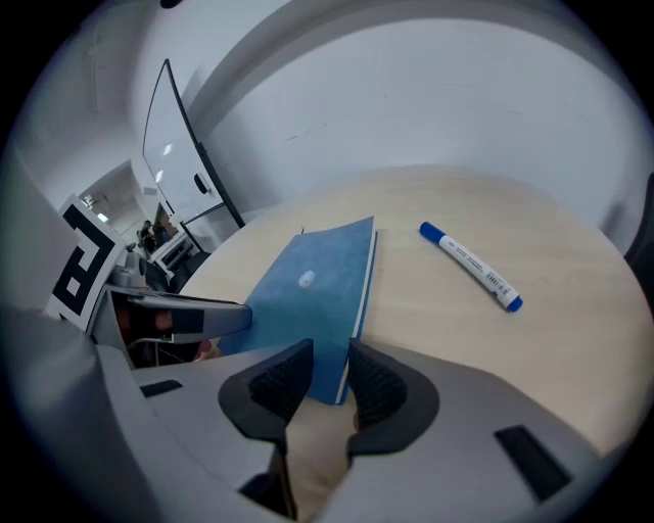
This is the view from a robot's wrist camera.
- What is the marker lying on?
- A light wooden table
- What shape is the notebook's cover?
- The notebook's cover is rectangular.
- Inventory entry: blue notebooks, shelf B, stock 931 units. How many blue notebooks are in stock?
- 931 units
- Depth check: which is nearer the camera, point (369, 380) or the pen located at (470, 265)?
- Point (369, 380)
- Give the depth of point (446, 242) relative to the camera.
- Roughly 15.5 cm
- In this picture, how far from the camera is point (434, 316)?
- Roughly 11.4 cm
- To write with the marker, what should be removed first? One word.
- Cap
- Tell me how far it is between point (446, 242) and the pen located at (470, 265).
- Roughly 4.0 cm
